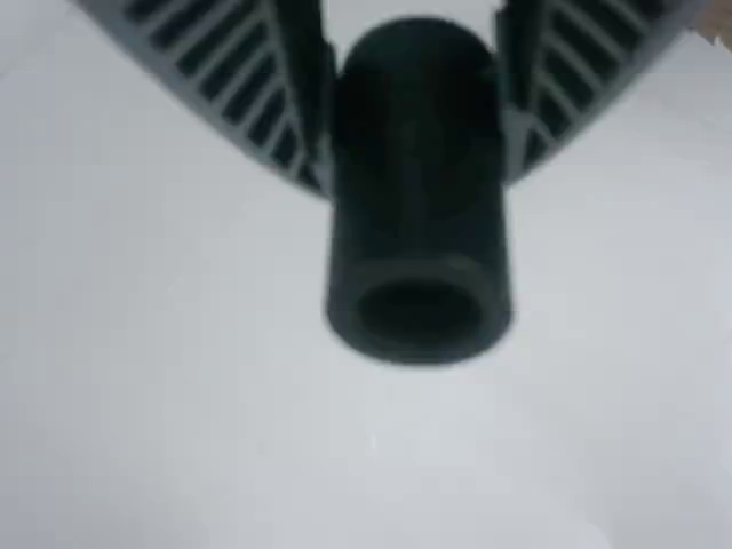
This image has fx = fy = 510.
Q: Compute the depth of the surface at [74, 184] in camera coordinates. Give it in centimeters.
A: It's roughly 22.2 cm from the lens.
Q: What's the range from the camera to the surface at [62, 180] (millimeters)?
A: The surface at [62, 180] sits about 222 mm away.
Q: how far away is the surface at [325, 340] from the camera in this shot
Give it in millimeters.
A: Around 245 mm.
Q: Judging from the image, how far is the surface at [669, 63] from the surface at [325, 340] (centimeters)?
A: ~18.8 cm
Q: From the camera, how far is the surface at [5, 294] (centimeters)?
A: Maybe 23.5 cm.
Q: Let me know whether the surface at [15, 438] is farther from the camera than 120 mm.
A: yes
